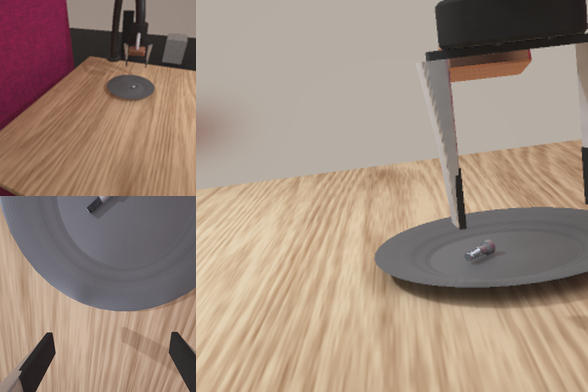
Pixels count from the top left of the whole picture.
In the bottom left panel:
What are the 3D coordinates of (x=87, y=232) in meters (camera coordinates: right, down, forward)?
(-0.011, -0.062, 0.146)

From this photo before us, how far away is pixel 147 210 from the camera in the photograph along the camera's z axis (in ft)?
0.437

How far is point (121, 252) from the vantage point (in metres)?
0.149

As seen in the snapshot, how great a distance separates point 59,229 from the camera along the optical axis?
0.479ft

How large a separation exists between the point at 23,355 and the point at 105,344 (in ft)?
0.395

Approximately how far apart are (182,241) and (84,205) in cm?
10.2

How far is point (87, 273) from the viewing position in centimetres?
15.4

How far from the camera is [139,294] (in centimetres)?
15.3

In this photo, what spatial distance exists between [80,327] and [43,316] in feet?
0.158

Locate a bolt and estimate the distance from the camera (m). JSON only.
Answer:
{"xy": [97, 203], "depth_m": 0.129}

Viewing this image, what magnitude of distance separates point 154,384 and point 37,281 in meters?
0.221

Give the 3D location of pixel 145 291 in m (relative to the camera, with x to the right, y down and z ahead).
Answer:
(0.052, -0.003, 0.151)

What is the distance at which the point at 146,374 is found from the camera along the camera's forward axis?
0.678 feet

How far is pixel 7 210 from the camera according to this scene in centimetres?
13.7

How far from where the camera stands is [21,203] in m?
0.136

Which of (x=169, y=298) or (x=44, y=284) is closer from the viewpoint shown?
(x=169, y=298)
